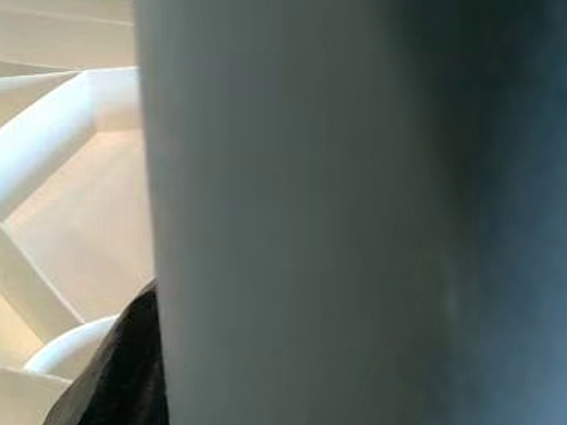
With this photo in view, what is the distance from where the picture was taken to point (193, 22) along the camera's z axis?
0.055 metres

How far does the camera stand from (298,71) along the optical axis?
0.040 metres

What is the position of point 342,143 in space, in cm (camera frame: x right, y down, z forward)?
(0.4, -0.4, 4.0)

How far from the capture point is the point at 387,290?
0.145 ft

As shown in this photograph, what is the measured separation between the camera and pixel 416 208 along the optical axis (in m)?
0.041

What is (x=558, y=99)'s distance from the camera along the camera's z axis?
0.037 metres

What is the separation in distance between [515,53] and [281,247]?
2.0cm

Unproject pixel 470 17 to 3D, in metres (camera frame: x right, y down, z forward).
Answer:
(0.011, -0.011, 0.035)

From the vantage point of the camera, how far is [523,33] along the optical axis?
0.115 ft

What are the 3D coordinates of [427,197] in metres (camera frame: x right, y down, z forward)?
(0.009, -0.001, 0.041)

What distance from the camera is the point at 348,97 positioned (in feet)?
0.127

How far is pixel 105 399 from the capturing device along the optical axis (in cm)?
6.3

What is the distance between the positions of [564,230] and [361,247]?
0.044ft

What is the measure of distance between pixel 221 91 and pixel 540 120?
0.023m

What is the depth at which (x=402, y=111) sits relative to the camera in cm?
3.8
